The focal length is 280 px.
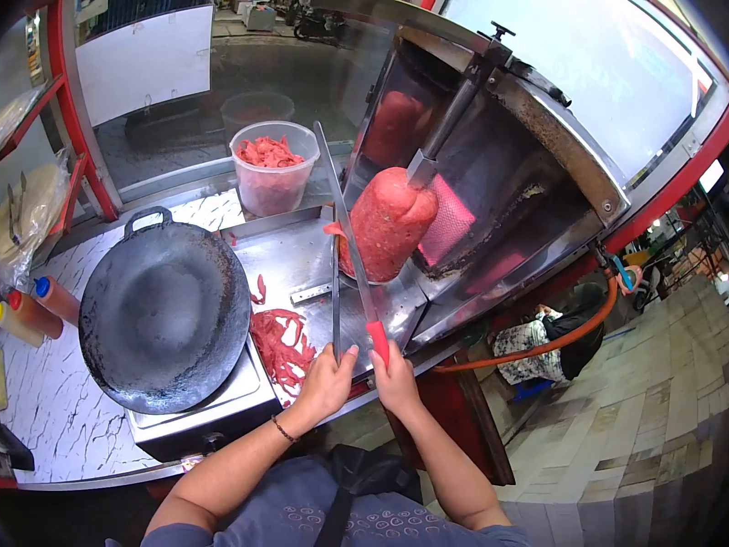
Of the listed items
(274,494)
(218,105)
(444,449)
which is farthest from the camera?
(218,105)

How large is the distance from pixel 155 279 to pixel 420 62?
57.1cm

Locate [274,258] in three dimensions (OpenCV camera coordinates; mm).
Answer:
(-201, -34, 607)

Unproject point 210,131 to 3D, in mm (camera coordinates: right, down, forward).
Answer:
(-531, -505, 780)

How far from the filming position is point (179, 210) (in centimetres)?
62.0

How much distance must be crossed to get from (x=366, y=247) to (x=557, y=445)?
1.717 meters

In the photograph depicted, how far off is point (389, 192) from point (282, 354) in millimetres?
351

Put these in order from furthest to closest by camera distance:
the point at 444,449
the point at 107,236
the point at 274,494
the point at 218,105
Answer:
the point at 218,105 > the point at 107,236 > the point at 444,449 > the point at 274,494

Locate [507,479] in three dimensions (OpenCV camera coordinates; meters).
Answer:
(0.410, 0.567, 0.547)

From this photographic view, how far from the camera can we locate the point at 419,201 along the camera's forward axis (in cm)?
36.8

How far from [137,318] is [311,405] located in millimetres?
323

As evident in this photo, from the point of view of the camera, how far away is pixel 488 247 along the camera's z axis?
445 millimetres

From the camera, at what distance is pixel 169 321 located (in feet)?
1.213

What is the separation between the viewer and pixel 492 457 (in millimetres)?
592

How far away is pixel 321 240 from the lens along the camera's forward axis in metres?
0.675

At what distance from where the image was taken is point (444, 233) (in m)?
0.508

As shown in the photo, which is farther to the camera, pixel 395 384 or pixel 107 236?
pixel 107 236

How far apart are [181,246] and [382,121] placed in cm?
48.9

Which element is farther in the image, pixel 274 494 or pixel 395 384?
pixel 395 384

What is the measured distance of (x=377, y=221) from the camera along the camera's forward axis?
385 mm

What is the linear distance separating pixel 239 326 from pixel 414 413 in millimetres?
310

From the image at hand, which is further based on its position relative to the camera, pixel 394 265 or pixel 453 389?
pixel 453 389

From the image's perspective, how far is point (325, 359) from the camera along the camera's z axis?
1.292ft
